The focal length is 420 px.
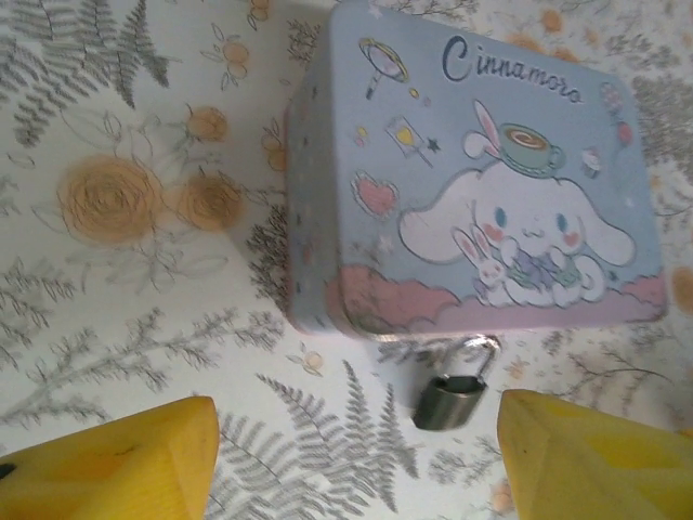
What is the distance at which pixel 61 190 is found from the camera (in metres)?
0.176

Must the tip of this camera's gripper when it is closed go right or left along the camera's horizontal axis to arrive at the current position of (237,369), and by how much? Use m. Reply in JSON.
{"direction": "left", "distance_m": 0.053}

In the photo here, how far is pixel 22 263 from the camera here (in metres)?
0.166

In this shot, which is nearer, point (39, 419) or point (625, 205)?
point (39, 419)

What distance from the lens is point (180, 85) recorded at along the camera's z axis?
20.4 centimetres

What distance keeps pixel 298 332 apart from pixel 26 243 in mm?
119

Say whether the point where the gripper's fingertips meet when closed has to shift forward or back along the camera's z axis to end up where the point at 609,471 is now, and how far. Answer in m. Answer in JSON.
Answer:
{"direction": "back", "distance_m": 0.034}

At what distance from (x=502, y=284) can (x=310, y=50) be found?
168mm

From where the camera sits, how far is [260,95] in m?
0.219

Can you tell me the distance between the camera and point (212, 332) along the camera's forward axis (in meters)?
0.189

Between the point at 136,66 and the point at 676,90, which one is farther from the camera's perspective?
the point at 676,90

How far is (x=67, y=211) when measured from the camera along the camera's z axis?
175 millimetres

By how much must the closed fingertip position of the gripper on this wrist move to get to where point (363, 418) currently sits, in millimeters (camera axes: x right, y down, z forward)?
(5, 44, 116)

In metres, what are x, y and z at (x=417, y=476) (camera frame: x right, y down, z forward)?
(0.035, 0.111, 0.216)

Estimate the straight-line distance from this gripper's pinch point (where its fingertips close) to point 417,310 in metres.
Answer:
0.060

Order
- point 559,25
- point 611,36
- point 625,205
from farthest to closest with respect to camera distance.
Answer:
1. point 611,36
2. point 559,25
3. point 625,205

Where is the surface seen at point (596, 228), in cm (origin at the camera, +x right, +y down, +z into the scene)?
(11.3, -1.5, 19.3)

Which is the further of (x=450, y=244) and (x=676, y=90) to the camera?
(x=676, y=90)

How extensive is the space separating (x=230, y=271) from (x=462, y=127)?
0.396ft

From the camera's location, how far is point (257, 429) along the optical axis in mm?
189

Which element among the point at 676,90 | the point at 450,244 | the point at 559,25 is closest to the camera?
the point at 450,244

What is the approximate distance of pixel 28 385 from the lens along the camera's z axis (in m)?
0.160

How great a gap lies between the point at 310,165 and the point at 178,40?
0.339ft

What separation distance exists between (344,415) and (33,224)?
0.160 m

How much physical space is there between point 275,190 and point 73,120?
9.3cm

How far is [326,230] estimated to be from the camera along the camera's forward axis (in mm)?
151

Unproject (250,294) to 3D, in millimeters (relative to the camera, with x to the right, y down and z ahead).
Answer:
(-47, 16, 199)
